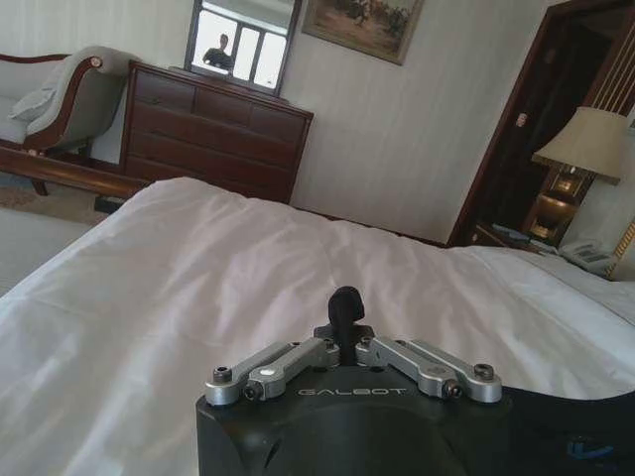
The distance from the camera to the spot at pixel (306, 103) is 3.0m.
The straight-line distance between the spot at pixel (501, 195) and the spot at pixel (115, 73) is 3.0m.
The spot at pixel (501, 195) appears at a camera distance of 3.3m.
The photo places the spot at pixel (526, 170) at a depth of 3.2m.
